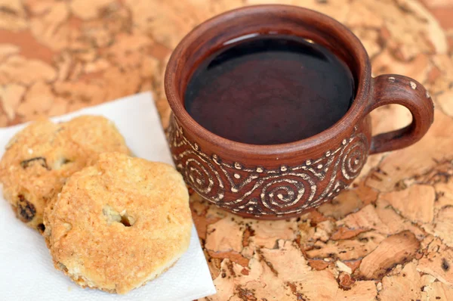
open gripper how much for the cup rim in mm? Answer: 86 mm
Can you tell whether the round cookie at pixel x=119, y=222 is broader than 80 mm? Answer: No
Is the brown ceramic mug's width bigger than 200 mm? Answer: No
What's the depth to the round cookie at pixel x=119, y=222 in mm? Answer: 333 mm
